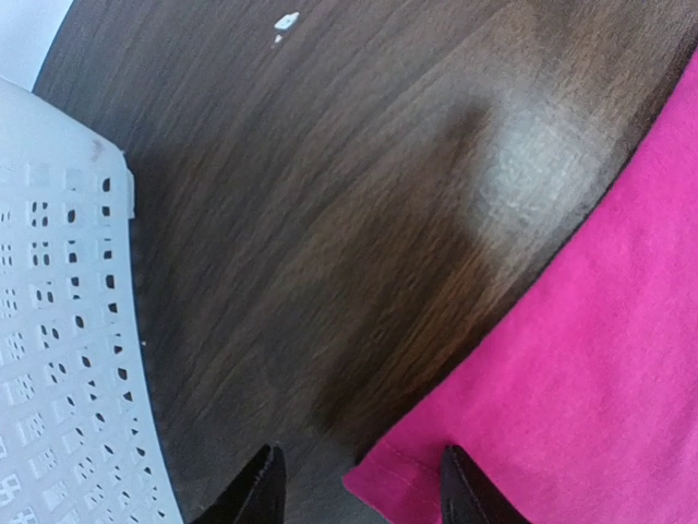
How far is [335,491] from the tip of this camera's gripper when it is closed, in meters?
0.027

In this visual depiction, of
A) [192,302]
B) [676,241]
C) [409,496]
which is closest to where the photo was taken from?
[676,241]

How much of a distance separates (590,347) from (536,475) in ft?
0.132

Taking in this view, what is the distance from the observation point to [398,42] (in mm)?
86

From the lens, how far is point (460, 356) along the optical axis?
0.091m

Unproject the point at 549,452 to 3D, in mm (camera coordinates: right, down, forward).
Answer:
(53, 49, 84)

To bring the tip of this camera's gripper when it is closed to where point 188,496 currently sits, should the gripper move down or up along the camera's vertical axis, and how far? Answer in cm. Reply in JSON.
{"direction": "down", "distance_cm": 4.9}

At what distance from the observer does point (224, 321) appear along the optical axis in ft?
0.371

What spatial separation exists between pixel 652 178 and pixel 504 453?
82mm

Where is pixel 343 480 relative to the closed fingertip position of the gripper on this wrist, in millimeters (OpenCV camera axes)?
(-6, 14, 13)

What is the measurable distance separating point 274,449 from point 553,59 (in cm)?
12.6

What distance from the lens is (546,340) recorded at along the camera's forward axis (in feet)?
0.267

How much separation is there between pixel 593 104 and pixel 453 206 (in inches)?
1.84

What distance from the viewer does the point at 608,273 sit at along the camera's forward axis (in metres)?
0.075

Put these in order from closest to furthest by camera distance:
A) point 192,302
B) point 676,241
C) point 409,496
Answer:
1. point 676,241
2. point 409,496
3. point 192,302

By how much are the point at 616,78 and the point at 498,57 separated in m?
0.032

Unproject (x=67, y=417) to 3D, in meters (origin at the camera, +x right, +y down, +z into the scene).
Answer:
(-0.086, 0.043, 0.079)

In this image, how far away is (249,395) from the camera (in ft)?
0.373

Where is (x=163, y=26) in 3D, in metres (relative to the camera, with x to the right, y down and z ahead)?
(-0.079, -0.099, 0.111)

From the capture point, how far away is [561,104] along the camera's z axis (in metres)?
0.075

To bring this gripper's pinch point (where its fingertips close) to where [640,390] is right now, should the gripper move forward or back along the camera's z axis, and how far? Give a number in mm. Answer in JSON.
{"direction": "back", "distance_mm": 19}

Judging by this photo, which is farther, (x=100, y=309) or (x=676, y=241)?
(x=100, y=309)

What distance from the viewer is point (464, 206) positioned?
0.284 feet

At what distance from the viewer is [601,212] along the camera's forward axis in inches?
2.89

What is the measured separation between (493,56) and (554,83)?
1.7 centimetres

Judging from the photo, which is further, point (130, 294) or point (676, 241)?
point (130, 294)

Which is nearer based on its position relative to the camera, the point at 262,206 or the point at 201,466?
the point at 262,206
